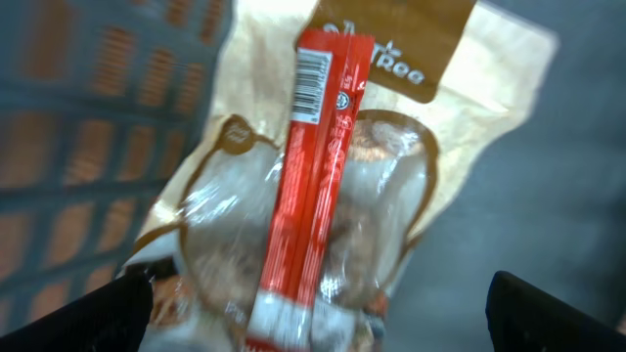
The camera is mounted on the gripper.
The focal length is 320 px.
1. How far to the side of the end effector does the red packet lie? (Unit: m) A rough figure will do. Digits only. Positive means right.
0.01
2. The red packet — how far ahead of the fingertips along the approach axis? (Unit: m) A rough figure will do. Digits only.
0.08
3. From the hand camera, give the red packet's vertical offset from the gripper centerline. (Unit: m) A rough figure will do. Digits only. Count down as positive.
-0.06
